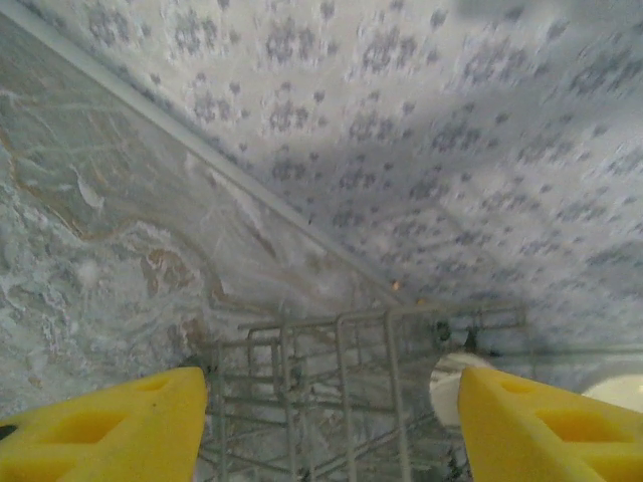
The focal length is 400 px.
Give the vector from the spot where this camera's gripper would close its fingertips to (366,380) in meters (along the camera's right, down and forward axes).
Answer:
(0.055, 0.162, 0.466)

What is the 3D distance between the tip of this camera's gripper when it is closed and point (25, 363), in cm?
30.6

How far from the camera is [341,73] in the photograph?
360 mm

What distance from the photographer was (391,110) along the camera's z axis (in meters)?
0.38

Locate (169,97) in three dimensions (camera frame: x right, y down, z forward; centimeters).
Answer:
(-17.1, -15.6, 42.5)

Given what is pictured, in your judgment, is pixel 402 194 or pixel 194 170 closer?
pixel 194 170

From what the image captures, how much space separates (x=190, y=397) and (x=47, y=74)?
387 millimetres

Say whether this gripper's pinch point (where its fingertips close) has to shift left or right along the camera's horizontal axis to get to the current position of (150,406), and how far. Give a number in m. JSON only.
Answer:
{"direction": "left", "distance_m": 0.033}

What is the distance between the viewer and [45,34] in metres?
0.36

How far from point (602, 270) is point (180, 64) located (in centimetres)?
58.8

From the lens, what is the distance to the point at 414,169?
0.45 metres

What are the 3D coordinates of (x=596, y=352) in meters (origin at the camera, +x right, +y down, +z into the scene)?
(0.511, 0.211, 0.738)

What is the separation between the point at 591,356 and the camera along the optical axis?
2.442ft

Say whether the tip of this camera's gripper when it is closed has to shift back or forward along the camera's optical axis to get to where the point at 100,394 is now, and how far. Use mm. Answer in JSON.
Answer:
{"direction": "back", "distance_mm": 17}

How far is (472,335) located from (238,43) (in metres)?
0.55

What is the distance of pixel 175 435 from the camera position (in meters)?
0.08

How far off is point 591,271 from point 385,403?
347mm

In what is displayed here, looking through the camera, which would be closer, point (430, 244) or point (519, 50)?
point (519, 50)

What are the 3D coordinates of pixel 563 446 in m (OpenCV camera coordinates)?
(0.035, 0.030, 0.058)

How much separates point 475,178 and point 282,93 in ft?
0.75

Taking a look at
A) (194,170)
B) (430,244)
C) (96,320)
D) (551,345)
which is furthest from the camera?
(551,345)

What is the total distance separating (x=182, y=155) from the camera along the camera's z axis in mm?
428

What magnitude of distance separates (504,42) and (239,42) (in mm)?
224

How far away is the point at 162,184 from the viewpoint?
0.40m

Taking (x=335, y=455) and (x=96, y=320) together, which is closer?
(x=96, y=320)

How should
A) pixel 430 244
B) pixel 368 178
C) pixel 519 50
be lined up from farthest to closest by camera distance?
1. pixel 430 244
2. pixel 368 178
3. pixel 519 50

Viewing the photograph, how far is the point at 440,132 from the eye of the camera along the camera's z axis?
39.4cm
